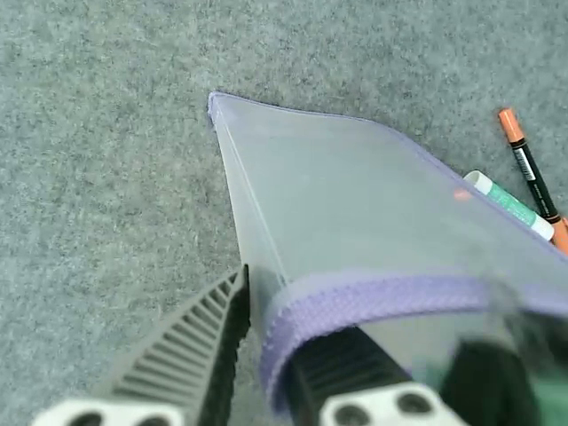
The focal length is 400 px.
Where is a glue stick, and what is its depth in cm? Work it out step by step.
Position in the image: (511, 204)
Edges: (468, 173), (551, 234)
Size in pixels = √((551 − 468)² + (234 − 173)²) = 103 px
True size ≈ 8.3 cm
Distance from the camera = focal length × true size ÷ size in pixels = 400 × 8.3 ÷ 103 = 32.2 cm
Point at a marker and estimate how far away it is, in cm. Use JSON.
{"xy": [528, 169], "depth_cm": 31.8}
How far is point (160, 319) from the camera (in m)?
0.268
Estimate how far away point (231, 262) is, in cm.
27.7
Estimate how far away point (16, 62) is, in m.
0.243
